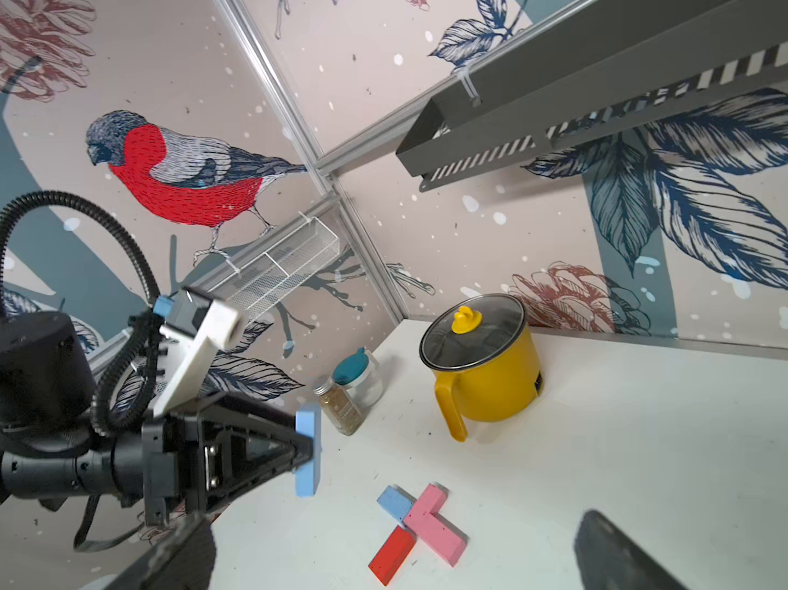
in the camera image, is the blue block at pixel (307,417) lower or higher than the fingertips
higher

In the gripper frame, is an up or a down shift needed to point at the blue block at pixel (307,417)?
down

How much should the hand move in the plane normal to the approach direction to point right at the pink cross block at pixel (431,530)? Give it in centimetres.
right: 4.5 centimeters, down: 34.2 centimeters

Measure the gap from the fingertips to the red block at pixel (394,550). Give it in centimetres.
43.7 centimeters

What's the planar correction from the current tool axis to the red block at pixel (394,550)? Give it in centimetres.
left: 0.1 centimeters, down: 36.8 centimeters

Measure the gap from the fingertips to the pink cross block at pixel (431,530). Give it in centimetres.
42.2 centimeters

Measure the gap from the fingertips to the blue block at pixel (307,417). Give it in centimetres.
19.2 centimeters

